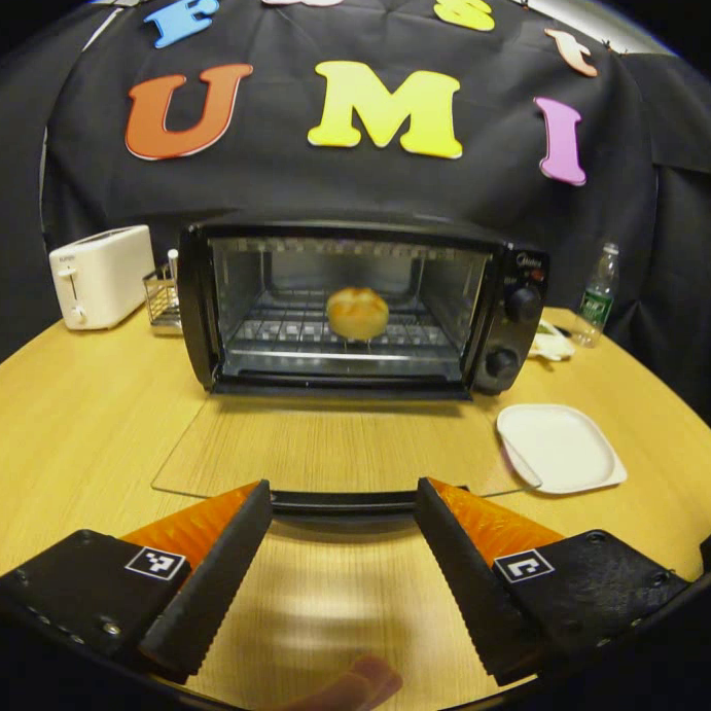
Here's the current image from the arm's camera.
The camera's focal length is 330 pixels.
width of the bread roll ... 64 millimetres
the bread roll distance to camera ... 331 millimetres
